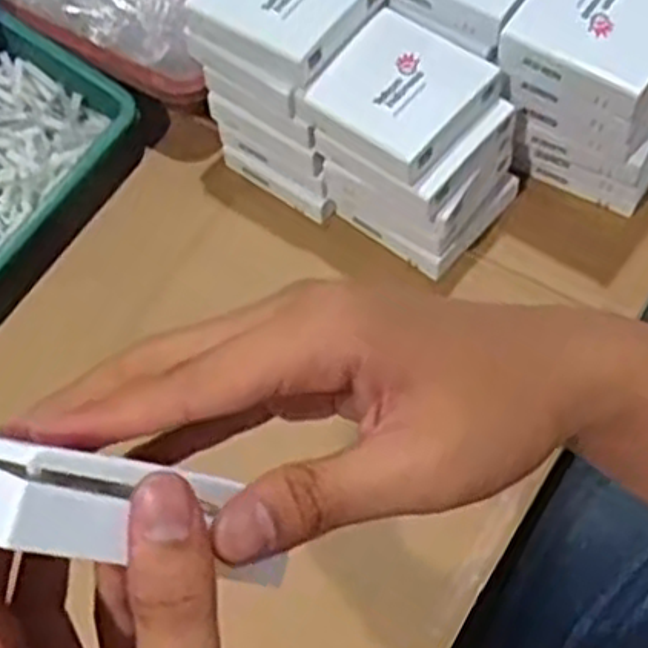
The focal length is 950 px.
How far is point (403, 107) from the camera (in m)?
0.528
